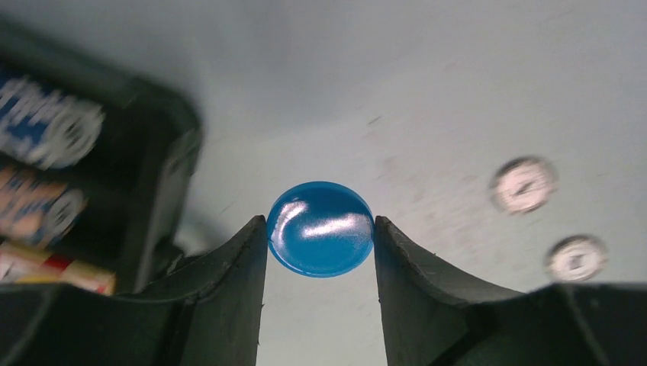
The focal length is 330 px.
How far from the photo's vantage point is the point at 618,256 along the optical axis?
0.790 ft

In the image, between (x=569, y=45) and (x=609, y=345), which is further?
(x=569, y=45)

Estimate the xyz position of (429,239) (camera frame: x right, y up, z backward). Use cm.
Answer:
(7.8, -4.1, -24.5)

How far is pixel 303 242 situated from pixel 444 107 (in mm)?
129

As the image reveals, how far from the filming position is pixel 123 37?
0.668 ft

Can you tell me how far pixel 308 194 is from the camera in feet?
0.468

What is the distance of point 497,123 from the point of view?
0.210 m

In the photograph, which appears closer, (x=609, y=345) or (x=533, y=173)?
(x=609, y=345)

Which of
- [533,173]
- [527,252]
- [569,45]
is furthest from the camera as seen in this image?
[527,252]

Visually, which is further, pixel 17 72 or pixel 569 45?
pixel 569 45

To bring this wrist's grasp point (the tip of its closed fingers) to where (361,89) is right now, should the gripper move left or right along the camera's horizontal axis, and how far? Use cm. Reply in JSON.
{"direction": "right", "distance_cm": 2.4}

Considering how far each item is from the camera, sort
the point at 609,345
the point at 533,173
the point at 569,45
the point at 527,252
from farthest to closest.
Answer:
the point at 527,252 → the point at 533,173 → the point at 569,45 → the point at 609,345

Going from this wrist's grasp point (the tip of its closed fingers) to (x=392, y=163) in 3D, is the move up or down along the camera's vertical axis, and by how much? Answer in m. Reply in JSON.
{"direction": "up", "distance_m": 0.032}

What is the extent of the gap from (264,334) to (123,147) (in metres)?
0.197

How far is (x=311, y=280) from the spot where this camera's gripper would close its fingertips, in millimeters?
131

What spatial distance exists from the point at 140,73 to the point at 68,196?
0.087 m

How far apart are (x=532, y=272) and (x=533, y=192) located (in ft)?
0.228

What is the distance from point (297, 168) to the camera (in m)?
0.230

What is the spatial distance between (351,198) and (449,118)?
0.107 meters

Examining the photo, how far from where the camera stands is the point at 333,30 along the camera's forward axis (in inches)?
7.68

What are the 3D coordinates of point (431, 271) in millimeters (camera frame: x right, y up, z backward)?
(28, -23, -85)

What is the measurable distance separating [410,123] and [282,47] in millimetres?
93

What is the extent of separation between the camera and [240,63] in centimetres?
20.5

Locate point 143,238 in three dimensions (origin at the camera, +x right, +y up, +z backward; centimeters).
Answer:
(-10.9, -3.3, -19.6)

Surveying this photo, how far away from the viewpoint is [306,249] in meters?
0.148

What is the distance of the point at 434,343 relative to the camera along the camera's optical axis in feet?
0.202

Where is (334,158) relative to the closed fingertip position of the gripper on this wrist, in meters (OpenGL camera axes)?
(0.008, 0.035, -0.076)
